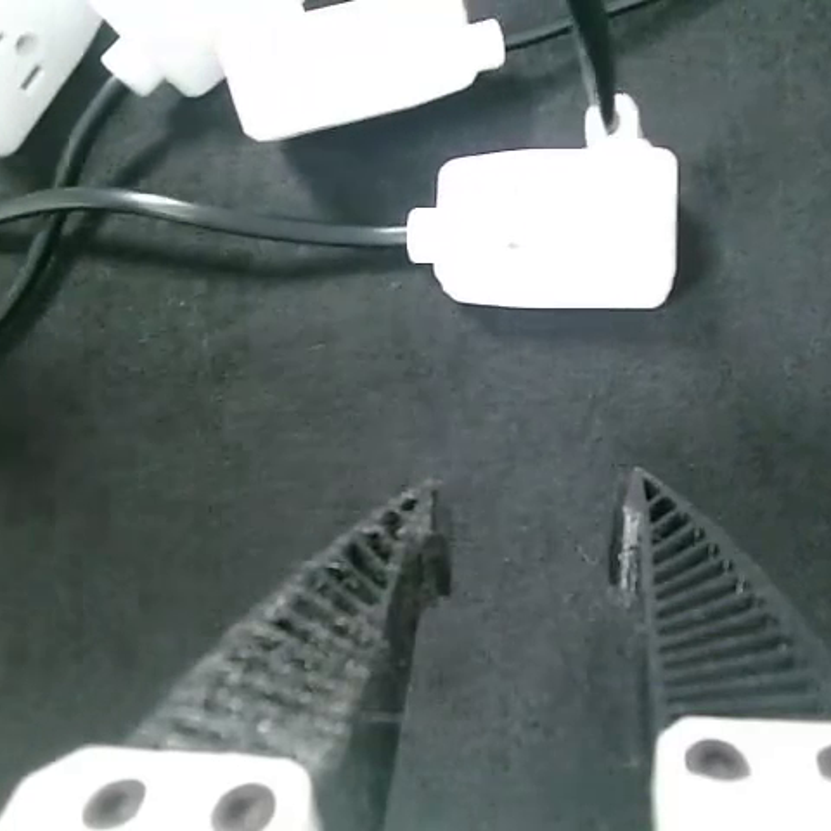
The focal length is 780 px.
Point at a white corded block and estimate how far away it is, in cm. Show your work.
Pixel: (554, 229)
Edges: (437, 202), (677, 202)
Size in the image = 677 - 437 = 240 px
True size: about 4.9 cm
Depth = focal length * true size / size in the image = 780 * 4.9 / 240 = 15.9 cm
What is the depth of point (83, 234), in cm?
18.7
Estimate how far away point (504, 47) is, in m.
0.179
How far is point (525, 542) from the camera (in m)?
0.169
